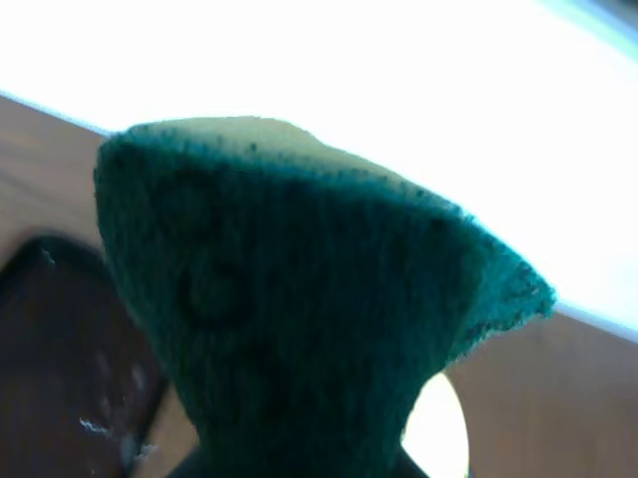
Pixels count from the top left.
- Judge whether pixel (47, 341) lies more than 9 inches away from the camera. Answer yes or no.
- Yes.
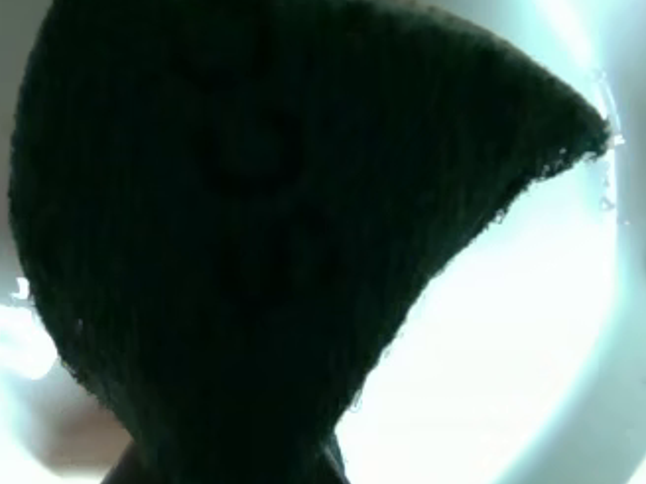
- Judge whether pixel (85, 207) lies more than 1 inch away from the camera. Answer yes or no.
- Yes.
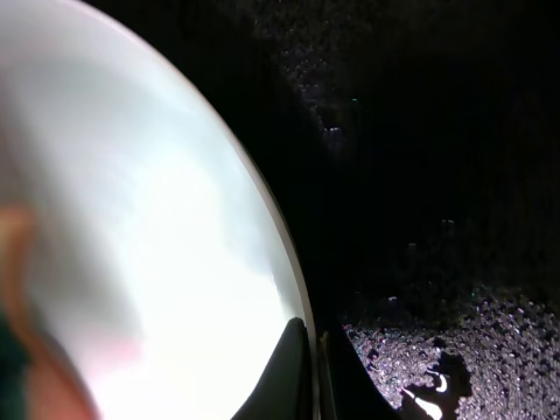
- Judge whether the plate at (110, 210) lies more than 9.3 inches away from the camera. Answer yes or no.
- No.
